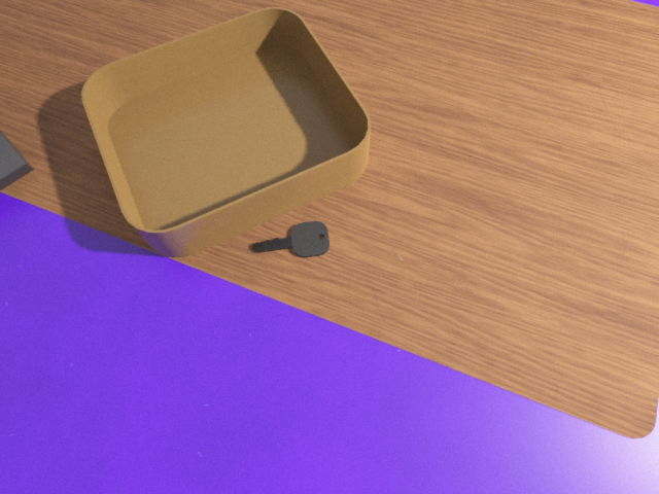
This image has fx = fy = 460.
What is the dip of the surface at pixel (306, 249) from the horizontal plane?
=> 1°
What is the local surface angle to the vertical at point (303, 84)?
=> 90°
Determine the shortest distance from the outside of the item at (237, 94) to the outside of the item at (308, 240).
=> 1.1 cm
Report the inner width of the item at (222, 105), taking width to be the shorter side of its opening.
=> 14.0 cm
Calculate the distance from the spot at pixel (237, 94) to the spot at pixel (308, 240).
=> 13.5 cm
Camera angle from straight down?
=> 24°
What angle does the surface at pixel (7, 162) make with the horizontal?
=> 29°
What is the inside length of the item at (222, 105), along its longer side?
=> 15.8 cm
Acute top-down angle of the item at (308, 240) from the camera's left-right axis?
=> 8°
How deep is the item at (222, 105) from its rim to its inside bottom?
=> 3.4 cm
